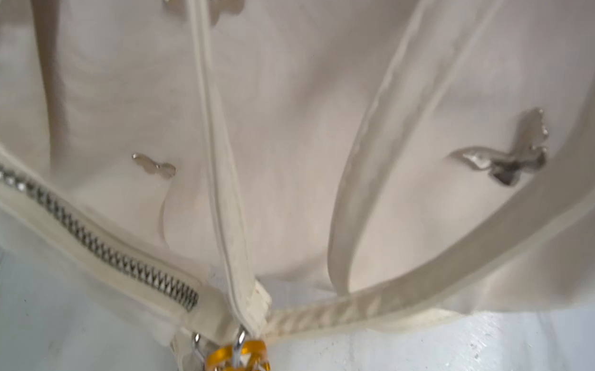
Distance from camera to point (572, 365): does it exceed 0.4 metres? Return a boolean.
False
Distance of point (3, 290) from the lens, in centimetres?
Estimated at 24.2 centimetres.
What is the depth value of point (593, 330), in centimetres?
Approximately 24.8 centimetres.
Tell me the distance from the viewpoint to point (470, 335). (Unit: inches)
Depth: 9.6 inches.
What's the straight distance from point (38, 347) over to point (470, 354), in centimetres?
Around 32.9 centimetres, point to point.
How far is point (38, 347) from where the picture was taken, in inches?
Roughly 8.8 inches from the viewpoint.
